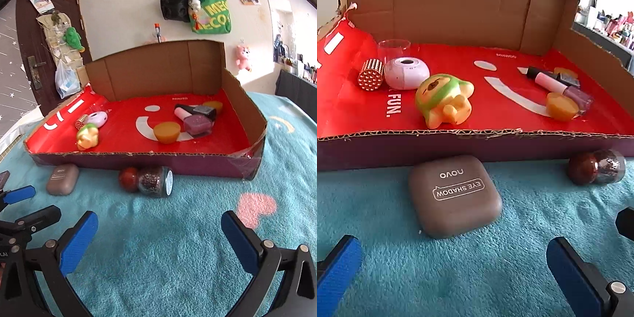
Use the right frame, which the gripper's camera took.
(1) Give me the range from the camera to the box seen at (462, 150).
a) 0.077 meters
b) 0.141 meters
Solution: b) 0.141 meters
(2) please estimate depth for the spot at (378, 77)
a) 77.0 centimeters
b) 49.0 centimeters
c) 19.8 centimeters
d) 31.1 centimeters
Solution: c) 19.8 centimeters
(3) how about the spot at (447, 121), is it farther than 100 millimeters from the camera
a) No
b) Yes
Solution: b) Yes
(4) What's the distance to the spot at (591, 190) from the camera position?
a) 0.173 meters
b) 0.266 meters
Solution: a) 0.173 meters
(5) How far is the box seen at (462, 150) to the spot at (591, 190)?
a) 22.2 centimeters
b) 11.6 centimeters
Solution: b) 11.6 centimeters
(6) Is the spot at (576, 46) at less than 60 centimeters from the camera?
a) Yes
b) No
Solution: a) Yes
